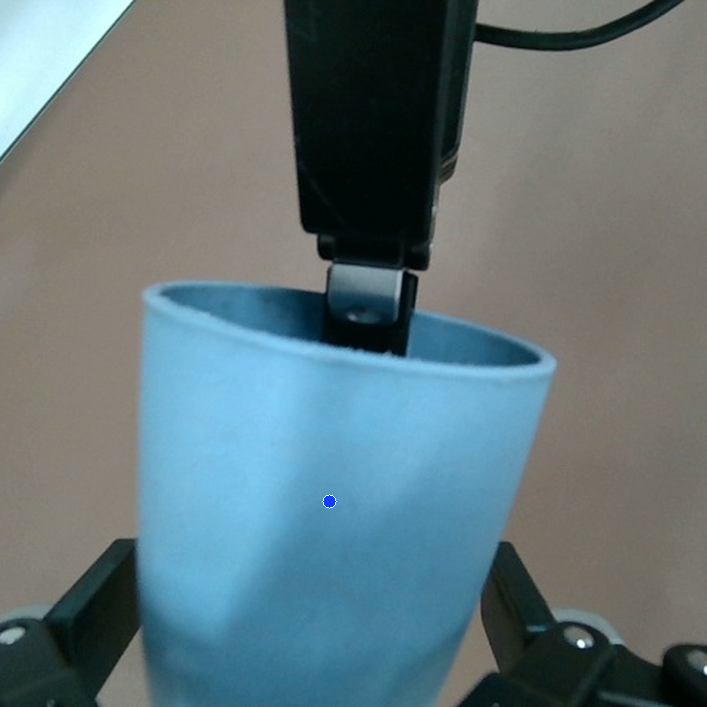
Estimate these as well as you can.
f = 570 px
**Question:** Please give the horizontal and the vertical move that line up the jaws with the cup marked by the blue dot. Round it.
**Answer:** Move 1 cm to the right and 4 cm up to align with the cup marked by the blue dot.

